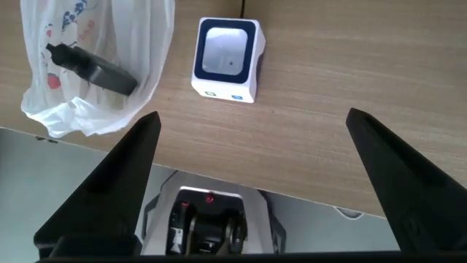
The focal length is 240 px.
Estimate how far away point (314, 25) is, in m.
0.381
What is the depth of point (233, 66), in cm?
34.5
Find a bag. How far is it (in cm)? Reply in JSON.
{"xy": [119, 28], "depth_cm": 45.8}
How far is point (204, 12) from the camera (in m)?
0.426
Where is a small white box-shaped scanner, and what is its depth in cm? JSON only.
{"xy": [230, 43], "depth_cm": 34.6}
